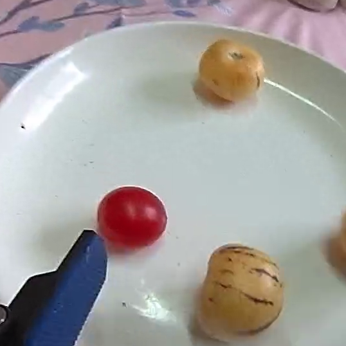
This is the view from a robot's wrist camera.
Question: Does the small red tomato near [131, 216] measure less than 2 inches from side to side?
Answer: Yes.

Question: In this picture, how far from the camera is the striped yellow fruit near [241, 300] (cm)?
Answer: Approximately 13.6 centimeters.

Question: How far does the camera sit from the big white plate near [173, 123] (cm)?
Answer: Approximately 24.6 centimeters.

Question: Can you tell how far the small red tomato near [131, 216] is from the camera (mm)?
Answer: Approximately 165 millimeters.

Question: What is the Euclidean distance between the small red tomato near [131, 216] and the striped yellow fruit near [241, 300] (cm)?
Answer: Approximately 6.1 centimeters.

